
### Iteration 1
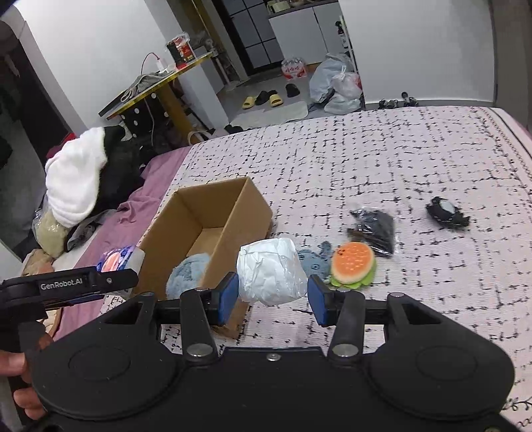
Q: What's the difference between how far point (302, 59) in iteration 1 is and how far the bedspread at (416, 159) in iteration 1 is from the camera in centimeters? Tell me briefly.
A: Approximately 181.8 cm.
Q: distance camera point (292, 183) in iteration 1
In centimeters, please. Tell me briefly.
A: Depth: 45.6 cm.

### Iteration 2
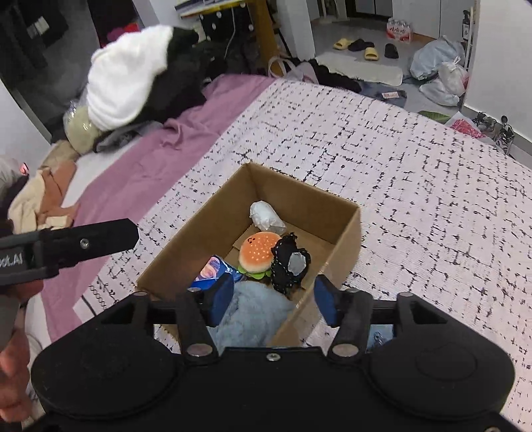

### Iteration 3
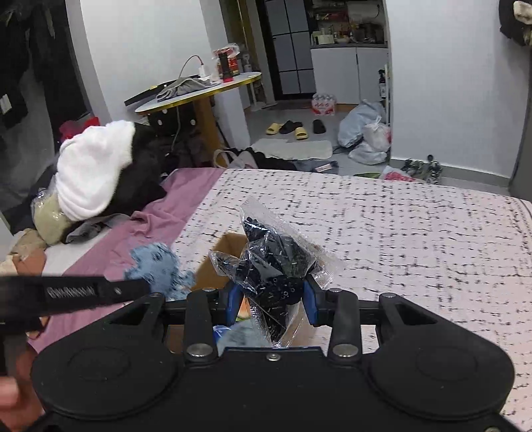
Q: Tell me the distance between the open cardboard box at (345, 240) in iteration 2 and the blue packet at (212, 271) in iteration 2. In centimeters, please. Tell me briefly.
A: My estimate is 16.3 cm.
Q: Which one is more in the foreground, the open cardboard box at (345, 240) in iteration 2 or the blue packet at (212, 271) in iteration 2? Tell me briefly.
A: That's the open cardboard box.
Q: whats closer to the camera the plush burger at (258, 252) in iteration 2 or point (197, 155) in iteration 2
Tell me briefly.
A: The plush burger at (258, 252) in iteration 2 is nearer.
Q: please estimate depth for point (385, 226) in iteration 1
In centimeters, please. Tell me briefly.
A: Around 28.8 cm.
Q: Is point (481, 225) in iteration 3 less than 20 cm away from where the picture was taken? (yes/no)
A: No.
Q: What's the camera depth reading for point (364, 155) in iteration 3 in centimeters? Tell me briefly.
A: Approximately 147.5 cm.
